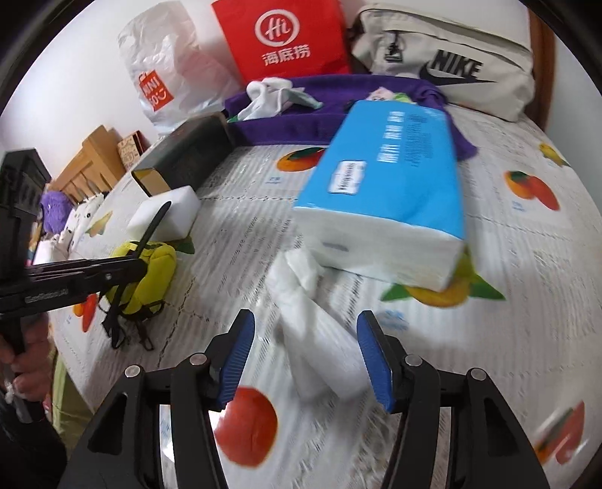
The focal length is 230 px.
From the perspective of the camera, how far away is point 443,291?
127 millimetres

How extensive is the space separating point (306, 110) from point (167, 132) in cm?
39.5

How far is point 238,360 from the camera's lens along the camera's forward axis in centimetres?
8.7

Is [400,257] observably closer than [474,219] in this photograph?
Yes

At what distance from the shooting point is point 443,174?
0.345 ft

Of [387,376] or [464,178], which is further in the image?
[464,178]

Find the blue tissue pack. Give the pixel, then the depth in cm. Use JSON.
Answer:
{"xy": [388, 181], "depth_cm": 10.9}

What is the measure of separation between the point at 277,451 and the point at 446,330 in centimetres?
12.1

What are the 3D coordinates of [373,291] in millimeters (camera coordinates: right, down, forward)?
(42, 22, 139)

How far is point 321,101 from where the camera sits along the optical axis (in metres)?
0.324

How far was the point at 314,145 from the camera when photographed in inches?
9.87

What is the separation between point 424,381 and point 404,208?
2.93 inches

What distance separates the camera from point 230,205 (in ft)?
0.718

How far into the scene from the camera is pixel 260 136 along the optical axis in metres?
0.266

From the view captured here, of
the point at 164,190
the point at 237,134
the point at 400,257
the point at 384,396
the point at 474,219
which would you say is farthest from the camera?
the point at 237,134

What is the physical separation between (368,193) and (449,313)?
8.7 cm

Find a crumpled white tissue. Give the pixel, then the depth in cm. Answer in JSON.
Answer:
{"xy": [316, 350], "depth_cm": 11.8}

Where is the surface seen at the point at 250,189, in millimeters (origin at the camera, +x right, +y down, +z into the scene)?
(-58, -69, 228)

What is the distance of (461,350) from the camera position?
4.09 inches

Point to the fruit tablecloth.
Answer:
[527, 263]
